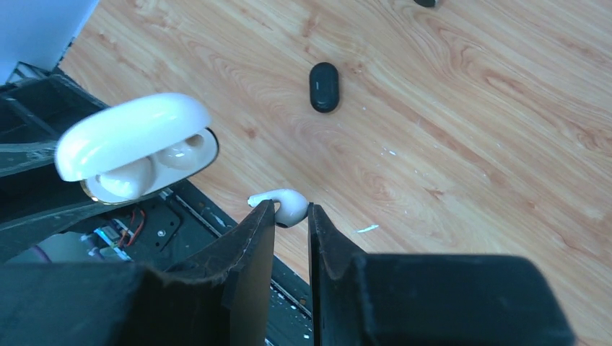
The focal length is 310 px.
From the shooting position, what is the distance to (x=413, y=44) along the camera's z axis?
40.3 centimetres

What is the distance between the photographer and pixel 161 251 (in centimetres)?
46.8

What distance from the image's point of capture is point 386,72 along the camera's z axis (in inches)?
16.13

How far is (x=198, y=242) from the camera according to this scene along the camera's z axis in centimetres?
46.0

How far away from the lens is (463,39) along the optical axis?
391 mm

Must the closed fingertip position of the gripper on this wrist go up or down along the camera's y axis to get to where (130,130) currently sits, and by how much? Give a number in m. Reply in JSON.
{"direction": "up", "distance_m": 0.031}

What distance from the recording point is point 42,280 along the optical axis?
1.28 inches

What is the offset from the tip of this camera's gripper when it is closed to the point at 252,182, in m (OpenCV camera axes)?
(-0.067, -0.001, 0.296)

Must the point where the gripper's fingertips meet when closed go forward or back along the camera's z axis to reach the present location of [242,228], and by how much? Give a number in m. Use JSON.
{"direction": "back", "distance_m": 0.048}

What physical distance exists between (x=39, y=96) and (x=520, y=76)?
0.466 meters

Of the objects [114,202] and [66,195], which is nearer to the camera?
[114,202]

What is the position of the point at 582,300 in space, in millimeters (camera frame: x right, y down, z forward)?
(330, 152, 363)

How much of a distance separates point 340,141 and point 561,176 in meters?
0.269

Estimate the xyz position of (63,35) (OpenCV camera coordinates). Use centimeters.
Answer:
(-43.0, -24.4, 55.2)

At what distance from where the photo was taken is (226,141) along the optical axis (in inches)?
17.85

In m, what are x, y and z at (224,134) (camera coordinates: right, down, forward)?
(-0.115, -0.054, 0.454)

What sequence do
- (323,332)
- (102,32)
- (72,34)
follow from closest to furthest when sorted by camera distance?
(323,332), (102,32), (72,34)

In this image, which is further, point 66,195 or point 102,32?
point 102,32

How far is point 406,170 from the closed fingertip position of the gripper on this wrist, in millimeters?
291

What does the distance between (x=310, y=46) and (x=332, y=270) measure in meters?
0.438

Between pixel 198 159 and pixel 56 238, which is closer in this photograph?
pixel 198 159

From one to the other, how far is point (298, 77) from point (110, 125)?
1.175ft

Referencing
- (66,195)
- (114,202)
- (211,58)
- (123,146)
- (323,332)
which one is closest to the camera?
(323,332)

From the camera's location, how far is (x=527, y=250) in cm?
37.4

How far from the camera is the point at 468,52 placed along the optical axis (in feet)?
1.280

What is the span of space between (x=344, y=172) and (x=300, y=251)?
0.340m

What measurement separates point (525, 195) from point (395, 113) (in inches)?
7.33
